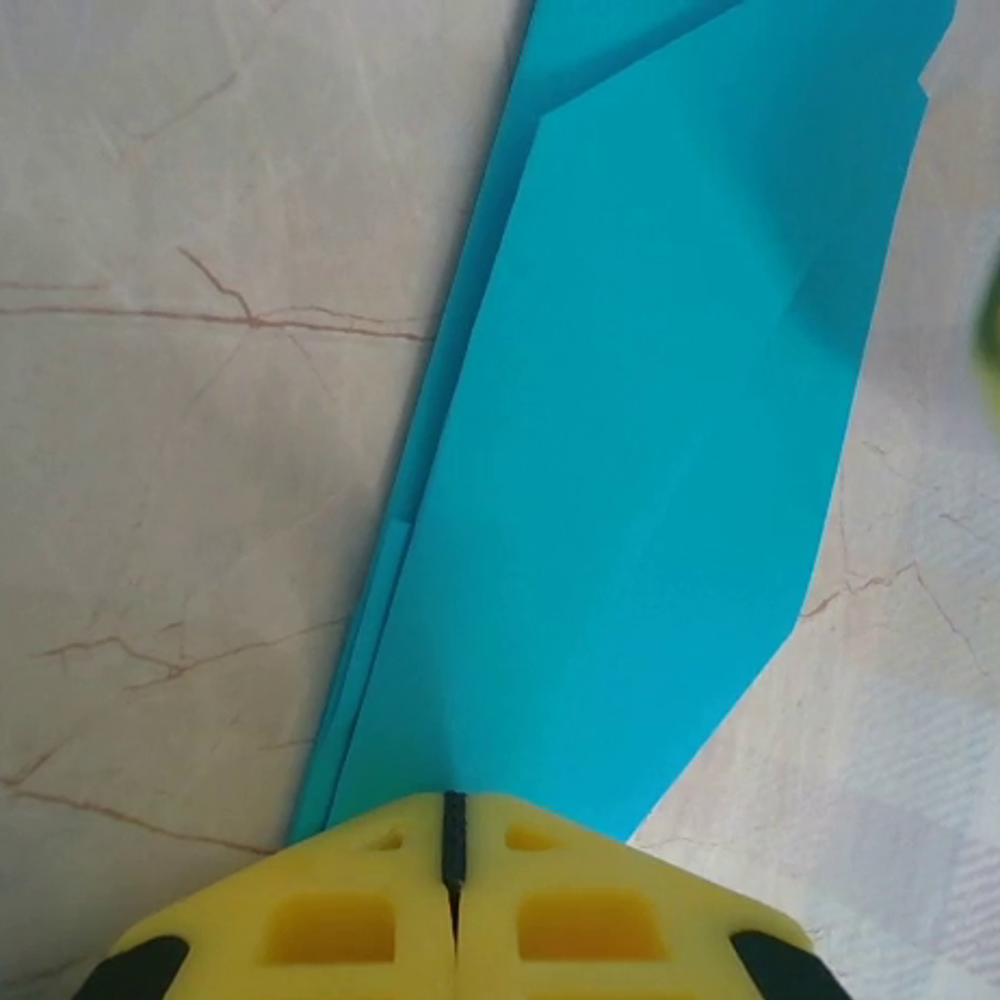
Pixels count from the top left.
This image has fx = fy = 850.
- Needed: the hand-frame displacement taking the fingertips to the teal paper sheet at pixel column 659, row 314. In centimetres, please.
= right 2.5, up 5.0, forward 3.5
